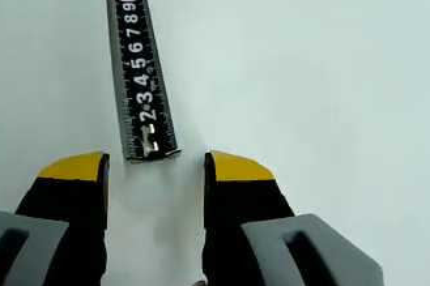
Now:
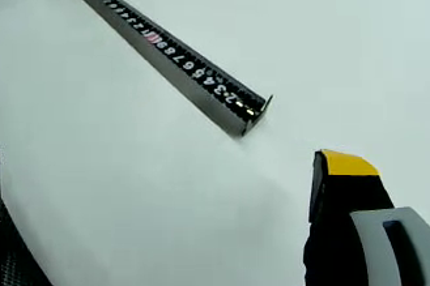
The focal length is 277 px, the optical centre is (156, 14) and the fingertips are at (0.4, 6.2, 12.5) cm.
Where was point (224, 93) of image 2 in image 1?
[145, 104]
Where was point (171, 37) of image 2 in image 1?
[145, 2]
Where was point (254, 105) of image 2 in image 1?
[164, 142]
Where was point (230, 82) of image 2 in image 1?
[160, 97]
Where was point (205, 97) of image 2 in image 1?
[123, 96]
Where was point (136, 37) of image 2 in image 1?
out of view
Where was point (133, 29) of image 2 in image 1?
out of view
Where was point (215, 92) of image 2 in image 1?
[136, 97]
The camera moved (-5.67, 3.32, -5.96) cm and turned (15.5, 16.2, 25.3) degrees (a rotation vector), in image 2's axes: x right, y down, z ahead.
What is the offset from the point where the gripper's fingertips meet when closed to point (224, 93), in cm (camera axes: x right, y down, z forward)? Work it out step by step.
Match in image 1: (145, 104)
Lens distortion: small
Corrected for the turn = (145, 104) rotated by (-15.5, -16.2, -25.3) degrees = (125, 214)
Disparity in y = 214 - 93 = 121 px
Pixels from centre = 214 - 14 = 200 px
Depth = (focal length * move down - pixels from centre * move ahead) / disparity = (277 * 3.32 - 200 * (-5.96)) / 121 = (919.64 - (-1192)) / 121 = 2111.64 / 121 = 17.5 cm
Right of the camera: about 4.4 cm
Down from the camera: about 5.2 cm
From the fingertips = (right, down, depth) - fingertips = (4.4, 5.2, 17.5) - (0.4, 6.2, 12.5) = (4.0, -1.0, 5.0) cm
Between the fingers? no
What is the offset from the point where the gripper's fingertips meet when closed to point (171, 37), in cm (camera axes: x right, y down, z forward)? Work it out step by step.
Match in image 1: (145, 2)
Lens distortion: small
Corrected for the turn = (145, 2) rotated by (-15.5, -16.2, -25.3) degrees = (77, 102)
Disparity in x = 77 - 171 = -94 px
Pixels from centre = 77 - 156 = -79 px
Depth = (focal length * move right - pixels from centre * move ahead) / disparity = (277 * (-5.67) - (-79) * (-5.96)) / (-94) = (-1570.59 - 470.84) / (-94) = -2041.43 / (-94) = 21.7 cm
Right of the camera = (x - centre x) * depth / focal length = (171 - 156) * 21.7 / 277 = 1.2 cm
Down from the camera = (y - centre y) * depth / focal length = (37 - 14) * 21.7 / 277 = 1.8 cm
From the fingertips = (right, down, depth) - fingertips = (1.2, 1.8, 21.7) - (0.4, 6.2, 12.5) = (0.8, -4.4, 9.2) cm
Between the fingers? no
